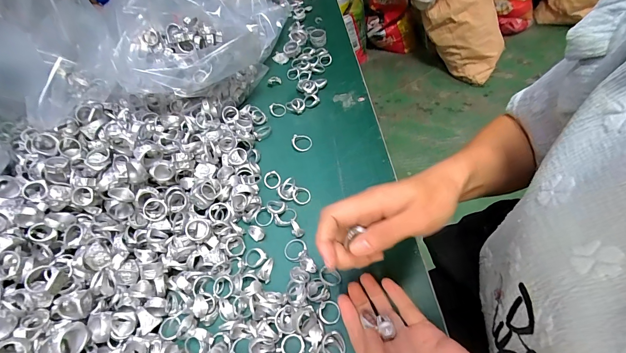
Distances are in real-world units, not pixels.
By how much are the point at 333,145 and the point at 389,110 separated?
1.117 metres

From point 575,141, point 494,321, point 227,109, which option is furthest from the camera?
point 227,109

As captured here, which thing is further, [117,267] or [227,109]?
[227,109]

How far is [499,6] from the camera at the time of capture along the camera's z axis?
1628 millimetres

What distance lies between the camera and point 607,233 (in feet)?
0.588

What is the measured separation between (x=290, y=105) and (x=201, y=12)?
0.581ft

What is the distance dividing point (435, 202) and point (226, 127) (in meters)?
0.300

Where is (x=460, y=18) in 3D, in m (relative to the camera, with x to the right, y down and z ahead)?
(0.648, -0.690, 1.384)

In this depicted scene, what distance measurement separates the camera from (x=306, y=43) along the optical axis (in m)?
0.559

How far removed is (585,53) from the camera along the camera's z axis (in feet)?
0.712

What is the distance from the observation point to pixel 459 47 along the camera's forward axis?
4.786 feet

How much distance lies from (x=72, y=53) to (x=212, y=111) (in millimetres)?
237

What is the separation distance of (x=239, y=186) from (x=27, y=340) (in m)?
0.233

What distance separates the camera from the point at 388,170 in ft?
1.275

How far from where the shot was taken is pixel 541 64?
1555 millimetres

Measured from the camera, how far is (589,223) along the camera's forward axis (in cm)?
18.6

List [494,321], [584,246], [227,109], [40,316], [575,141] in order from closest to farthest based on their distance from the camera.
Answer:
[584,246], [575,141], [494,321], [40,316], [227,109]

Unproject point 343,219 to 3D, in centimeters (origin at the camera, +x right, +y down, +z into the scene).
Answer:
(2.2, 3.0, 22.6)

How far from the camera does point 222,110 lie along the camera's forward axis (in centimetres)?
44.7

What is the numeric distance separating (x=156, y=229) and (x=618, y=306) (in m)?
0.375

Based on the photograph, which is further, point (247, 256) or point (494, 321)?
point (247, 256)

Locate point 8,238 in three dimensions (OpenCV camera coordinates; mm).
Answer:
(-291, 59, 302)

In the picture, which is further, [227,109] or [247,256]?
[227,109]
